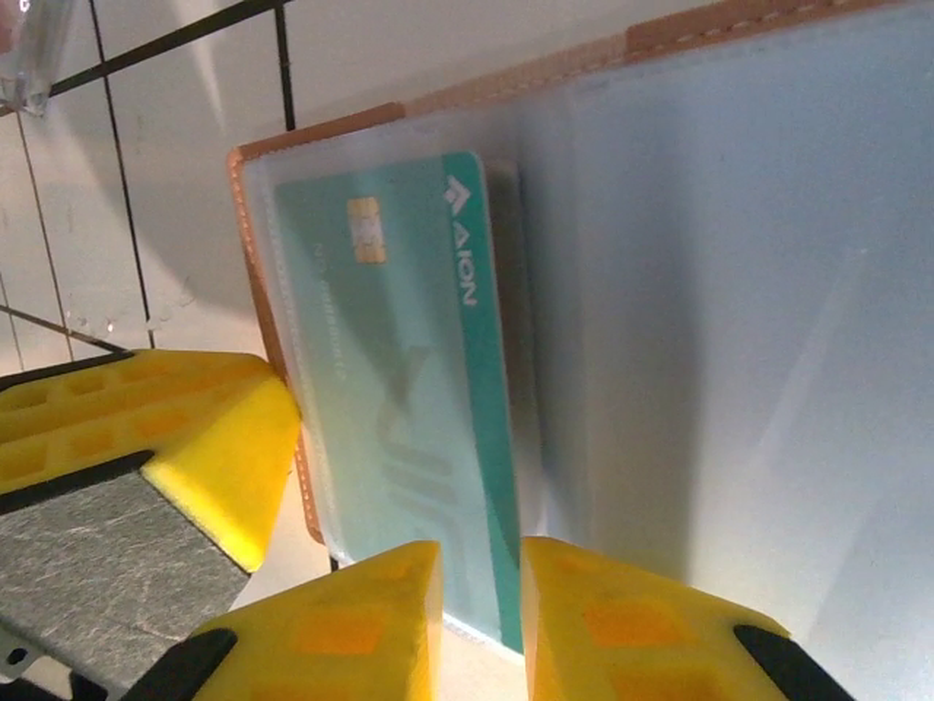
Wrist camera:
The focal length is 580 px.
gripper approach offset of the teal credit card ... 24 mm
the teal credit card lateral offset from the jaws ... left by 15 mm
